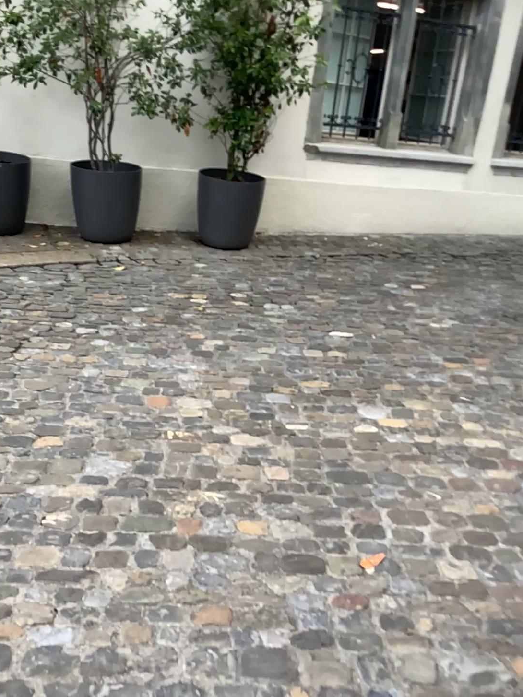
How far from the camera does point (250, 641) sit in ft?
5.99

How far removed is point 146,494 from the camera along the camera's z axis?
244cm

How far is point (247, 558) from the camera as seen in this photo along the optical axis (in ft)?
7.06

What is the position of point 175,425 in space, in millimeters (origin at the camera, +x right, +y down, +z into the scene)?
(-333, 300, 2922)

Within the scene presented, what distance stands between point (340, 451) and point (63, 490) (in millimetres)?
1034

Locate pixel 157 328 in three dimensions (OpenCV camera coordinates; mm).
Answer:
(-548, -104, 3993)

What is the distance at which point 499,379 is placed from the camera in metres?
3.71

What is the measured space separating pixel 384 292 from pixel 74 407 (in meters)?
2.63

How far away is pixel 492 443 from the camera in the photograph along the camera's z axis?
3.02 m

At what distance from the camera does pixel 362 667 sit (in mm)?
1779

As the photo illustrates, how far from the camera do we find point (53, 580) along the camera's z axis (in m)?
1.98

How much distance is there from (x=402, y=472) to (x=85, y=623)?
1.32 meters

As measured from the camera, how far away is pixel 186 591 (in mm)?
1988

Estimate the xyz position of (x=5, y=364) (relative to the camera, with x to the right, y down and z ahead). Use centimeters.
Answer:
(-114, 7, 337)

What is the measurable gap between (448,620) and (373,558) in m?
0.30

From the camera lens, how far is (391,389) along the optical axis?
11.3 feet

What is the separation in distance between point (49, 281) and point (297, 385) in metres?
2.06
